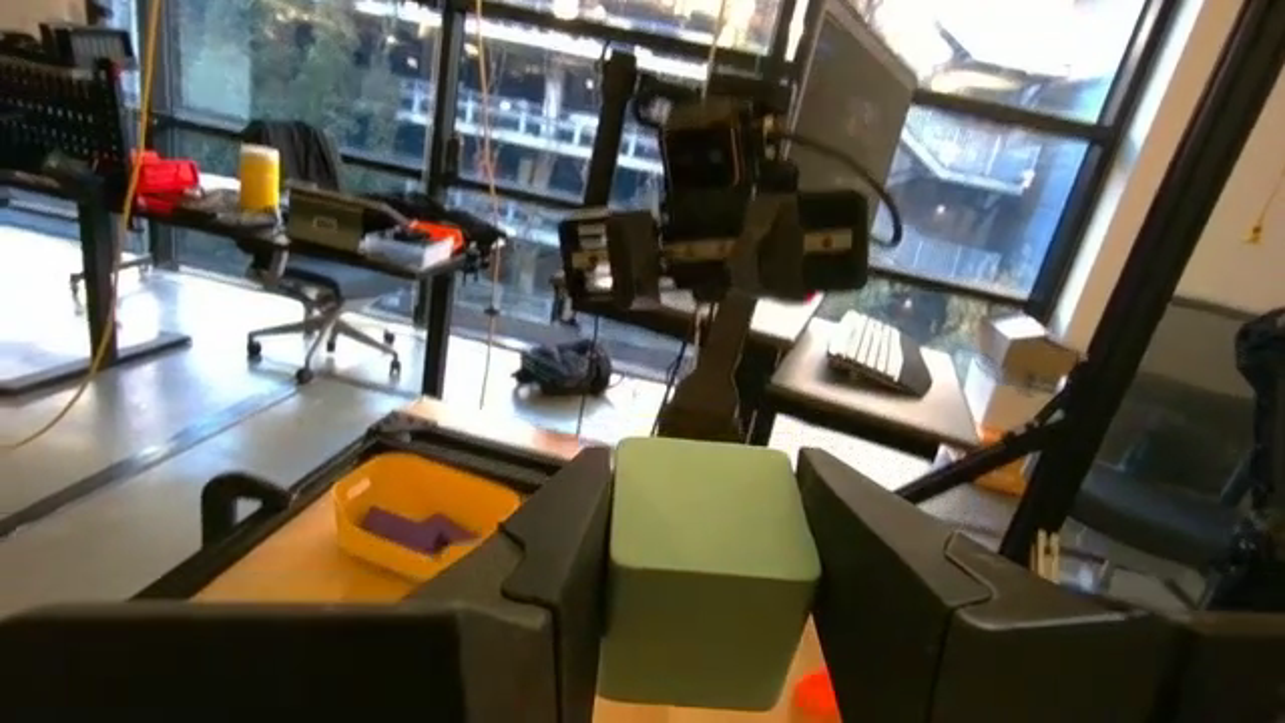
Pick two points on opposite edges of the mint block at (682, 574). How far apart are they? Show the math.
Real size ≈ 2.8 cm
Opposite edges: (609, 569), (815, 583)
Size in pixels = sqrt((815 - 609)^2 + (583 - 569)^2) = 206 px
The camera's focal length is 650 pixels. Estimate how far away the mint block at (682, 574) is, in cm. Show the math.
Distance = focal length * real size / size in pixels = 650 * 2.8 / 206 = 8.8 cm
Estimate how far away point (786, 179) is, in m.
0.449
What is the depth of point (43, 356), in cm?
266.0
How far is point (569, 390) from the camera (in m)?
3.333
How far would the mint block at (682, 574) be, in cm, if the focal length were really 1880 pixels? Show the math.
Distance = focal length * real size / size in pixels = 1880 * 2.8 / 206 = 25.6 cm
